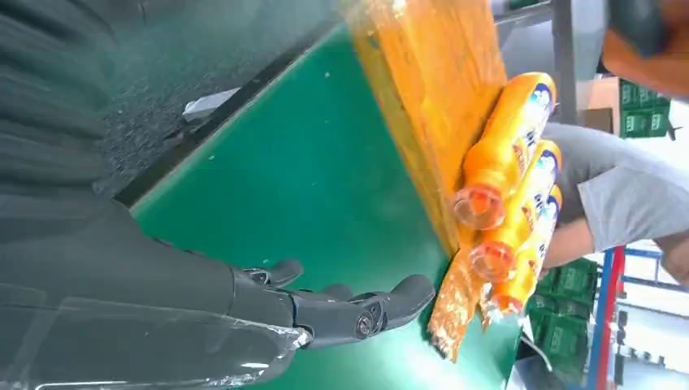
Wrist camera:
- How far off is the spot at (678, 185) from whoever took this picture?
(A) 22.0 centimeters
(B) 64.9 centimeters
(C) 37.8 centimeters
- (B)
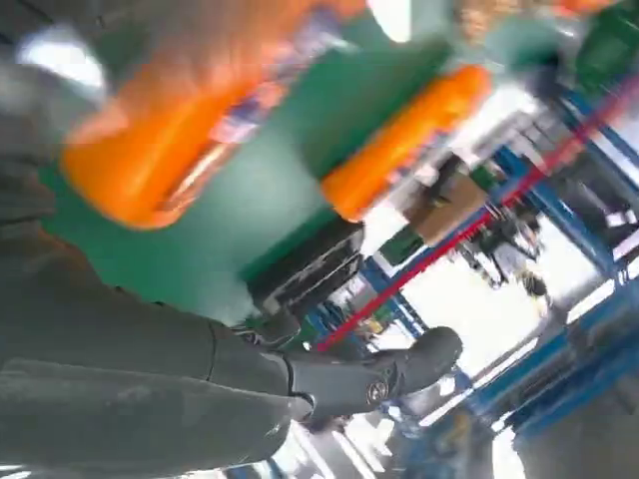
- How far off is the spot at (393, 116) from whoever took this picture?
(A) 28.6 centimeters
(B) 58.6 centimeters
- (B)
